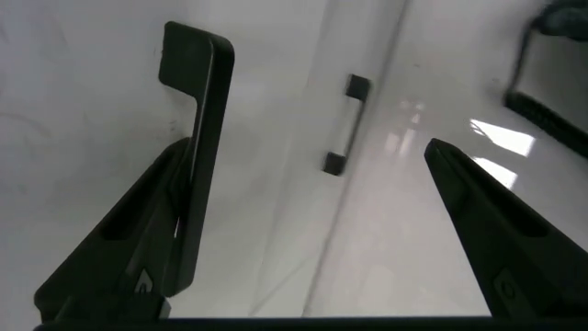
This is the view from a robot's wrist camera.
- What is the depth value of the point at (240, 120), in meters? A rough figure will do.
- 0.17 m
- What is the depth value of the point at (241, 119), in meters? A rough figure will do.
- 0.17 m
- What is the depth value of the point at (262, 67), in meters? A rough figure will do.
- 0.17 m
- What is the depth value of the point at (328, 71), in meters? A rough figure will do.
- 0.25 m
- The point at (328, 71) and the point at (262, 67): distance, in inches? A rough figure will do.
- 4 in
